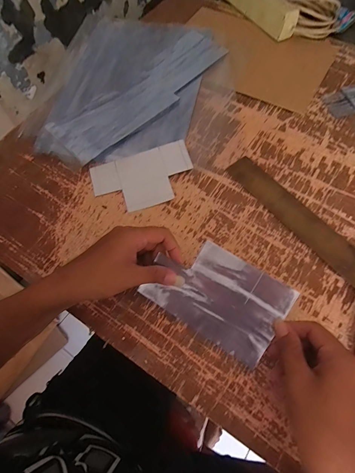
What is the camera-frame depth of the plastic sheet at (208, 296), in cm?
35.5
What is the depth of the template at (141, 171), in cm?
45.6
